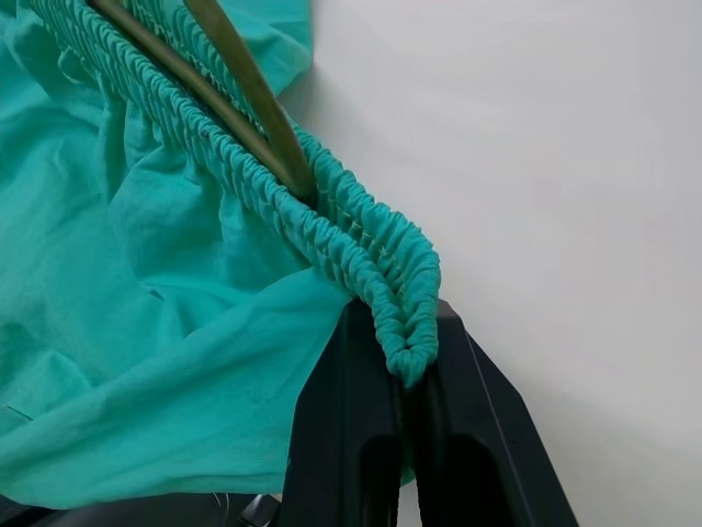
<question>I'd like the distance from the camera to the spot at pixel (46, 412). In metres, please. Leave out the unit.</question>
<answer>0.125</answer>
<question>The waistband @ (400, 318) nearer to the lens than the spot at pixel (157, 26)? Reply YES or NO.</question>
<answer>YES.</answer>
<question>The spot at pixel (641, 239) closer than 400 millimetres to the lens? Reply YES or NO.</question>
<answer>YES.</answer>
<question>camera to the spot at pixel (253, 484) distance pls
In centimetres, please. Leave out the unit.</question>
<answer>9.5</answer>
